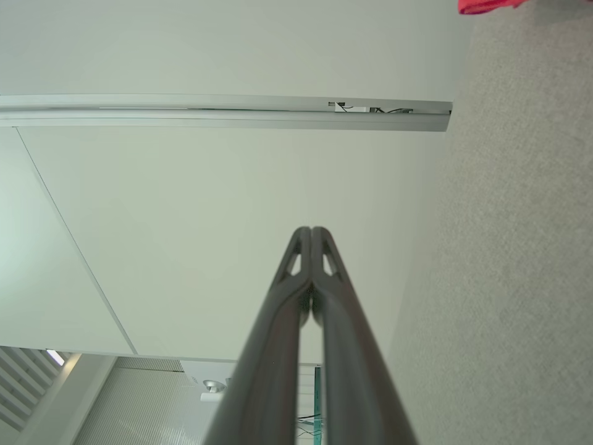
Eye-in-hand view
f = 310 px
distance camera the surface at (277, 136)
Measure in millimetres. A rough figure will do. Spell it out.
Six hundred ninety-nine millimetres.
How far is it from the surface at (224, 105) over to the surface at (277, 136)? Measure in millimetres. A rough figure will do. Spell it out.
One hundred thirty-one millimetres.
How far apart, point to point, are the surface at (86, 335) and the surface at (526, 229)? Measure in millimetres. A rough figure will do. Spell it out.
One thousand five hundred eighty-three millimetres.
How far is the surface at (487, 231) located from the surface at (79, 99)? Measure in millimetres. A rough figure will do. Spell it out.
Eight hundred forty-seven millimetres.
